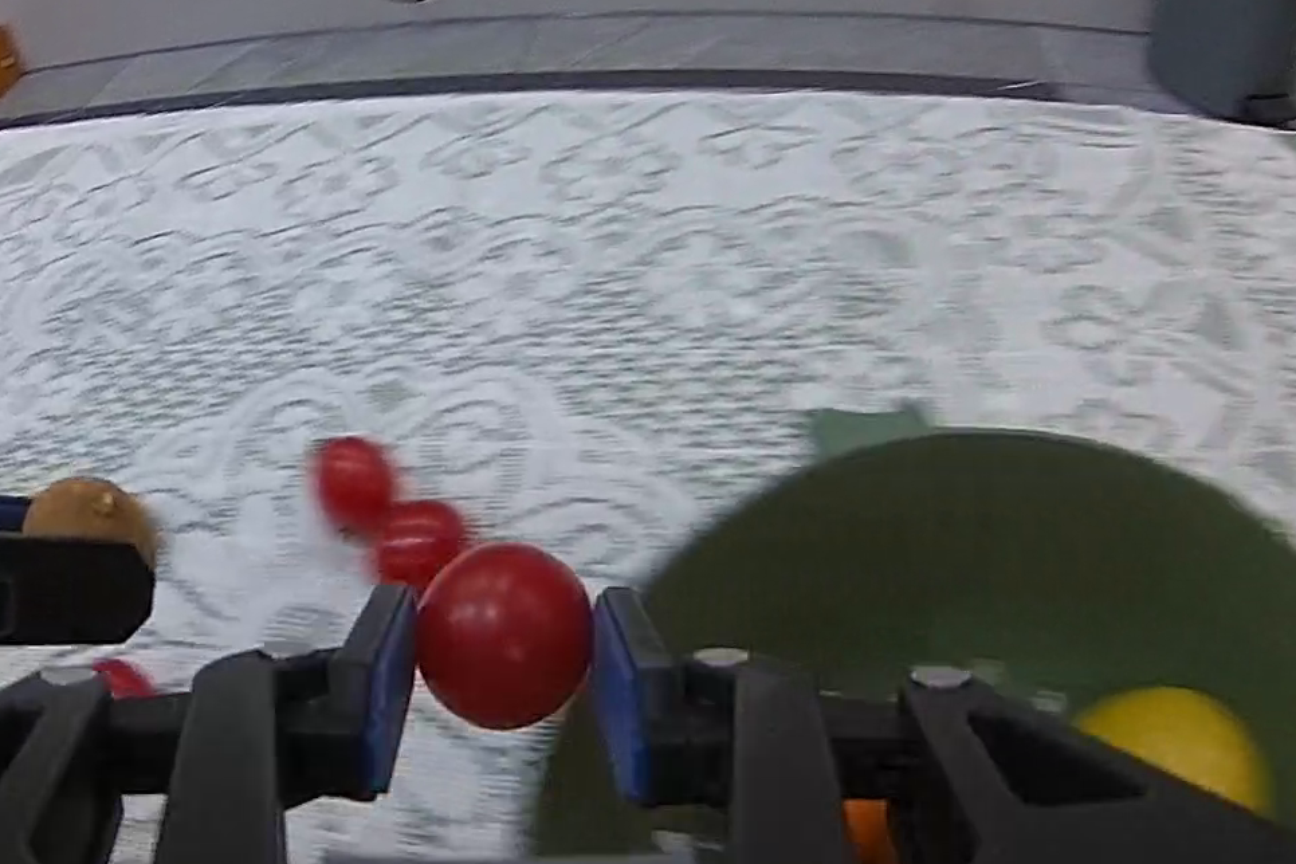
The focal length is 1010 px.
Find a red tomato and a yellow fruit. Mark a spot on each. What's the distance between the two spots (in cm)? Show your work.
Red tomato: pixel (503, 621), depth ≈ 13.2 cm
Yellow fruit: pixel (1174, 731), depth ≈ 17.6 cm
Difference across the image ≈ 15.5 cm
Depth difference = 17.6 − 13.2 = 4.4 cm
Total distance = √(difference across the image² + depth difference²) = √(15.5² + 4.4²) = 16.1 cm
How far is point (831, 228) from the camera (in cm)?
41.8
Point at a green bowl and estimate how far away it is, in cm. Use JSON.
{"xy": [1069, 568], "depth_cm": 22.5}
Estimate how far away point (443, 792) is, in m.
0.27
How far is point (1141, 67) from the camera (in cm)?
126.0
